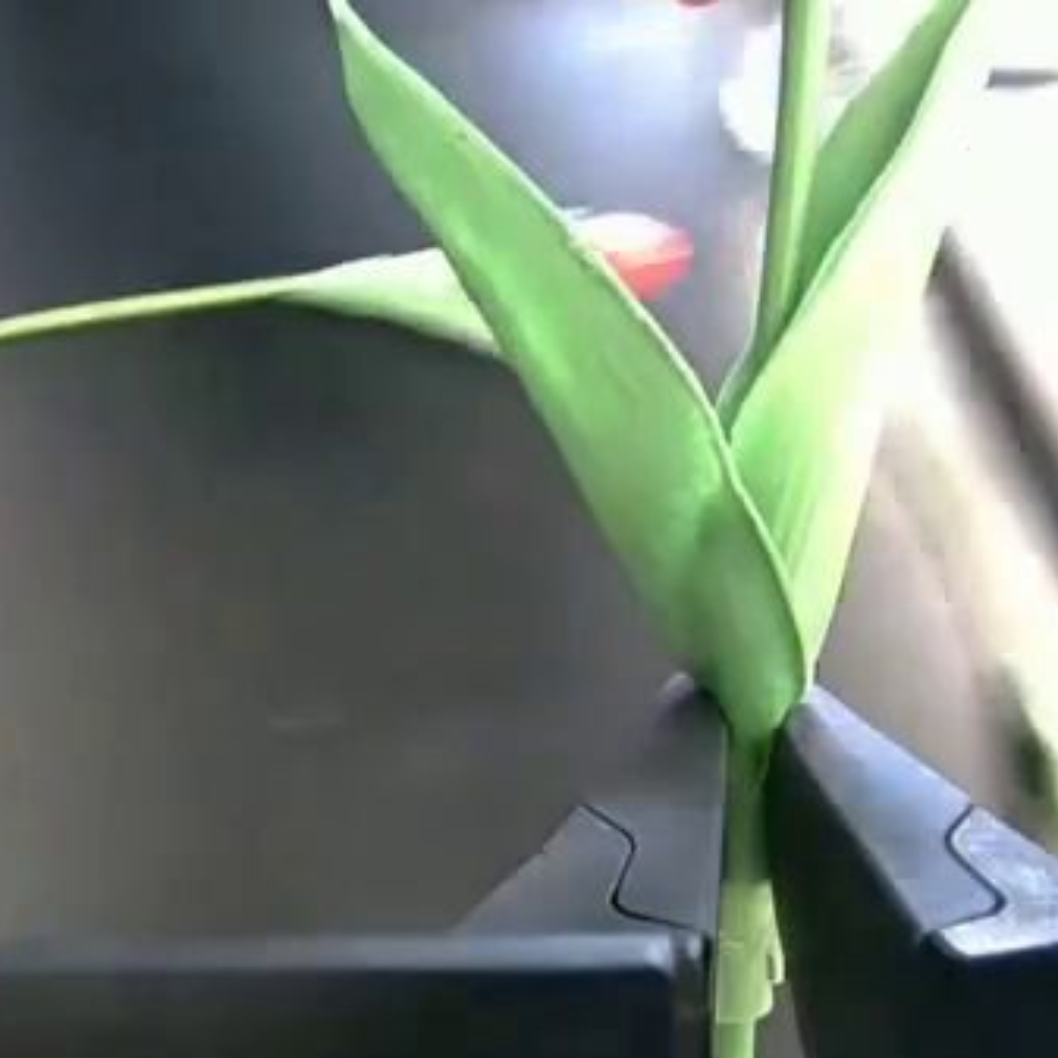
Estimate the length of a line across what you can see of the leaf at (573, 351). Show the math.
True size: about 1.3 cm
Opposite edges: (525, 380), (641, 311)
Apparent size = sqrt((641 - 525)^2 + (380 - 311)^2) = 135 px
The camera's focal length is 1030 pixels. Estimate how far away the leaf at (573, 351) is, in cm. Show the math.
Distance from the camera = focal length * true size / apparent size = 1030 * 1.3 / 135 = 9.9 cm
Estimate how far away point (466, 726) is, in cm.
35.7
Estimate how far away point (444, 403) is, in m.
0.40
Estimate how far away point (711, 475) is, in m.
0.09
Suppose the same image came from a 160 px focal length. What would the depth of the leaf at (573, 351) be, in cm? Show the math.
Distance from the camera = focal length * true size / apparent size = 160 * 1.3 / 135 = 1.5 cm
